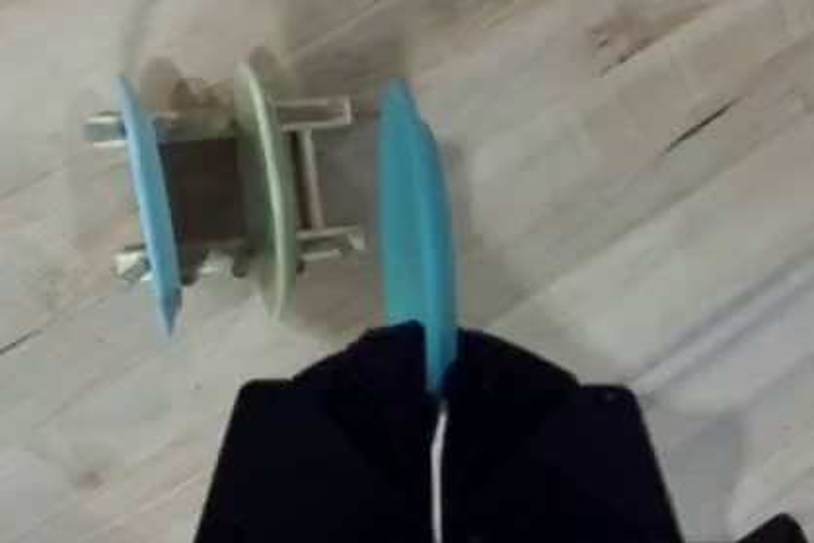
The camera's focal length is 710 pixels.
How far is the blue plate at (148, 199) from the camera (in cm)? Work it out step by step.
Physical size: about 9.7 cm
Edge pixels: (131, 84), (175, 324)
Size in pixels = sqrt((175 - 131)^2 + (324 - 84)^2) = 244 px
Depth = focal length * physical size / size in pixels = 710 * 9.7 / 244 = 28.2 cm
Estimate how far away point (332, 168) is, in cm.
38.7
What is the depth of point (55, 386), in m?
0.381
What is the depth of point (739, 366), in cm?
47.4
